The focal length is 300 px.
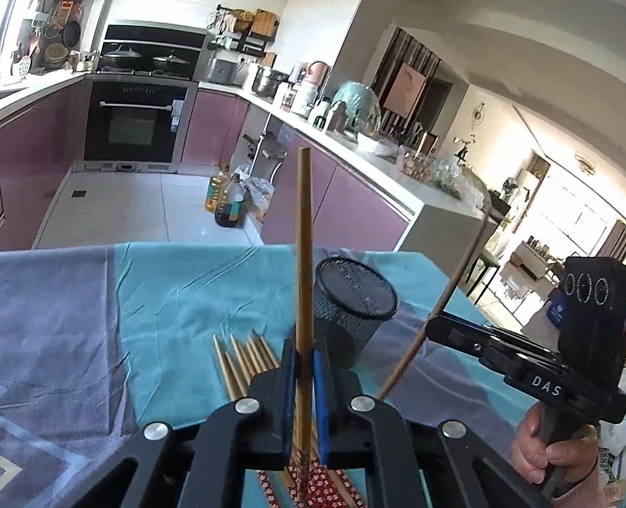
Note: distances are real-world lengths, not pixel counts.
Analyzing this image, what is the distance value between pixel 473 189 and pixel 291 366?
1257mm

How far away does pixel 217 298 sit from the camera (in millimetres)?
321

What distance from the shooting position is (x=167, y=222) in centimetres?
163.9

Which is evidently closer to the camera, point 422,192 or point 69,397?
point 69,397

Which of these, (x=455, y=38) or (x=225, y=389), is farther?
(x=455, y=38)

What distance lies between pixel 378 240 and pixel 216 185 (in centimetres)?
127.2

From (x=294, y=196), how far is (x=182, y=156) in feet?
4.426

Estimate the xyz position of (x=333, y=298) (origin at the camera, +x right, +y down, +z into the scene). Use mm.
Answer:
(18, 38, 251)

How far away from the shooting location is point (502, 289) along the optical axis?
3474 mm

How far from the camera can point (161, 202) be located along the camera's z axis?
179.3 centimetres

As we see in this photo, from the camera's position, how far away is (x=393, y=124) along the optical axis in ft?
11.886

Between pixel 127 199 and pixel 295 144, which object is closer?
pixel 295 144

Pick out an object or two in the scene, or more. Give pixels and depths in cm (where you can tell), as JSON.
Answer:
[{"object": "patterned-end chopstick", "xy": [302, 269]}, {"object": "teal tablecloth", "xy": [165, 298], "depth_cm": 28.7}]

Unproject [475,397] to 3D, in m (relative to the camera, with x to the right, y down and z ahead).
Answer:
(0.229, 0.195, 0.334)

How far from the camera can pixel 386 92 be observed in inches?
128.21

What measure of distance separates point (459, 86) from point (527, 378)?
195.62 inches

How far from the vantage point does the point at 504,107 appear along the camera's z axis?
4.041 meters

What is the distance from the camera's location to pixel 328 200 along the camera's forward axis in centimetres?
113.7
